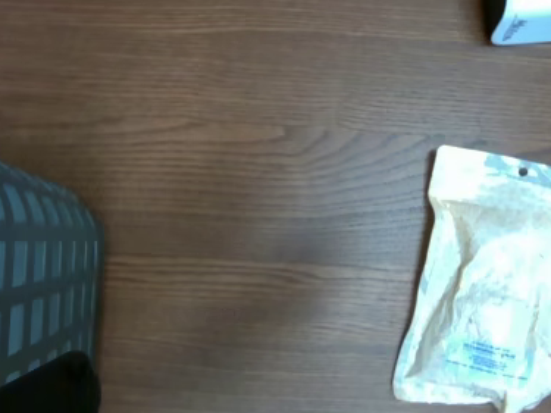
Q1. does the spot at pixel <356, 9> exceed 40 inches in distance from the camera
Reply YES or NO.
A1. NO

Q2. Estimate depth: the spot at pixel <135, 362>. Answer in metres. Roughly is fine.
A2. 0.44 metres or so.

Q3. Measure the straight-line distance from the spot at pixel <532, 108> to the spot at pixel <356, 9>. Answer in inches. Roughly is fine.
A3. About 7 inches, straight-line.

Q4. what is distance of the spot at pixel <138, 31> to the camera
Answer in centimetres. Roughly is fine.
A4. That's 45 centimetres.

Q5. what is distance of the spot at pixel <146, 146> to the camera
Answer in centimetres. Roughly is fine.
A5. Maybe 44 centimetres.

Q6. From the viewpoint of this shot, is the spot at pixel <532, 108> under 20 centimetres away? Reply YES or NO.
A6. NO

